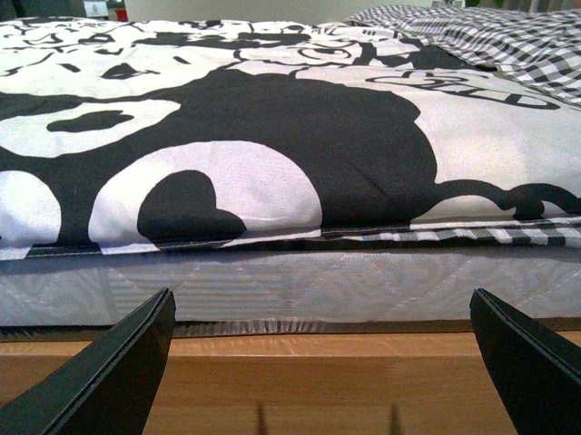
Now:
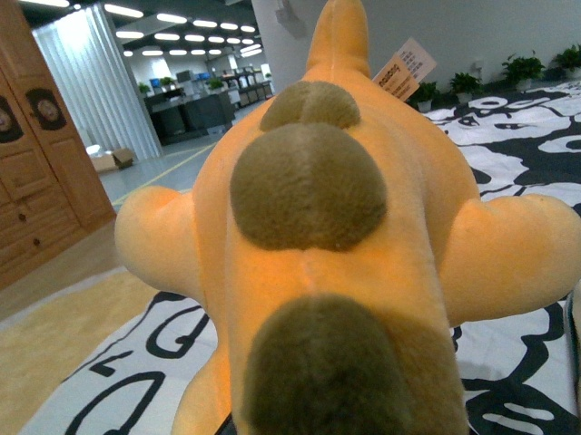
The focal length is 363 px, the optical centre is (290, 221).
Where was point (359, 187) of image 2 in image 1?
moved
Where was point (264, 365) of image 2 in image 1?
moved
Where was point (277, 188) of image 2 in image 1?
moved
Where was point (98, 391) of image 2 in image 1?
out of view
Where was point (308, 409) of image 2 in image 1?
moved
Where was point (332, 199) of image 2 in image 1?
moved
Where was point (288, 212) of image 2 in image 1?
moved
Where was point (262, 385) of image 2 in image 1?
moved
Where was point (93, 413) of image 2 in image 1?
out of view
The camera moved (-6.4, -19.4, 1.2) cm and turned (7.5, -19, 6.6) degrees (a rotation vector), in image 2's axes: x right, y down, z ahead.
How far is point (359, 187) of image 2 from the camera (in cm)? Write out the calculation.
Match in image 1: it moved, so can't triangulate
Estimated depth ≈ 7.3 cm
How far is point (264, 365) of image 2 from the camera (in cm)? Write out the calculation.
Match in image 1: it moved, so can't triangulate
Estimated depth ≈ 7.6 cm
